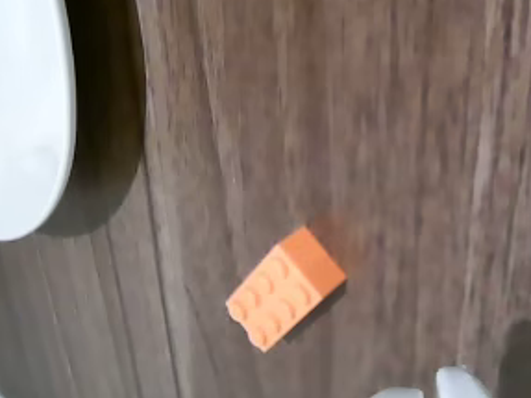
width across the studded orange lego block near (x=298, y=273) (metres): 0.015
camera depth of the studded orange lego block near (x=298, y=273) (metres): 0.141
